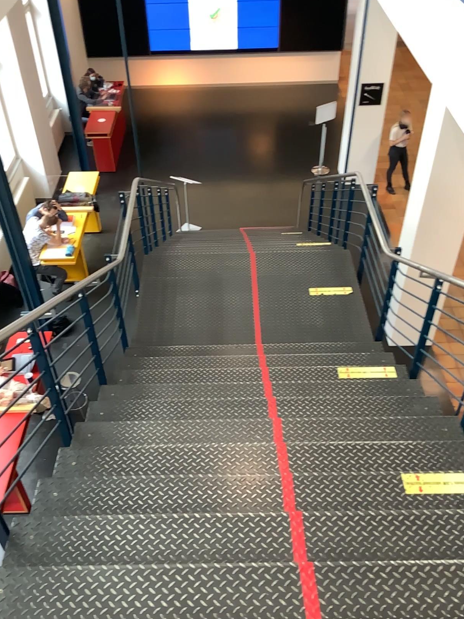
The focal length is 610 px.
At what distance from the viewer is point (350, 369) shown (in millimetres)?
4378

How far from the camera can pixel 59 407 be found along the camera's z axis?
327 centimetres

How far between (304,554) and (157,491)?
75cm

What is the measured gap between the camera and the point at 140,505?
102 inches

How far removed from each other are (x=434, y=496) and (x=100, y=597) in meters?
1.47

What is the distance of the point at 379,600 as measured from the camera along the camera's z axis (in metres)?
2.00

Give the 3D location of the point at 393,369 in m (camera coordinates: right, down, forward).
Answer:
(1.15, 0.43, 4.34)

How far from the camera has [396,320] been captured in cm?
466

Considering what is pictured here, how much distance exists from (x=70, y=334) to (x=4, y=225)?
0.97 m

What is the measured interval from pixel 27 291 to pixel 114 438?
949mm

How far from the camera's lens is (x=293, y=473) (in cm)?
294

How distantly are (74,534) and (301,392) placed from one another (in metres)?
1.98

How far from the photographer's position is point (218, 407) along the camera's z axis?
149 inches

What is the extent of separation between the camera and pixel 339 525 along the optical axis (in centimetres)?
245

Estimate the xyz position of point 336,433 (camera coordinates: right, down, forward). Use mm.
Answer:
(569, 674, 3338)

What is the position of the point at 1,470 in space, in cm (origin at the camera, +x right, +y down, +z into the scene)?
(-90, 63, 237)

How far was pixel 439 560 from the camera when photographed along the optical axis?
2201 mm
